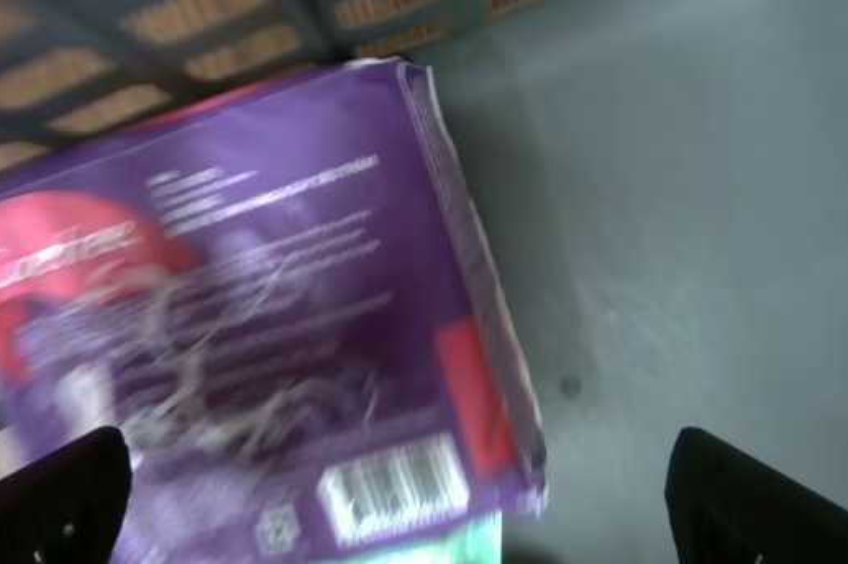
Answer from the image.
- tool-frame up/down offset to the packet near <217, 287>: up: 1.5cm
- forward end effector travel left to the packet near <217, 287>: 3.7cm
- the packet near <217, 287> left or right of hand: left
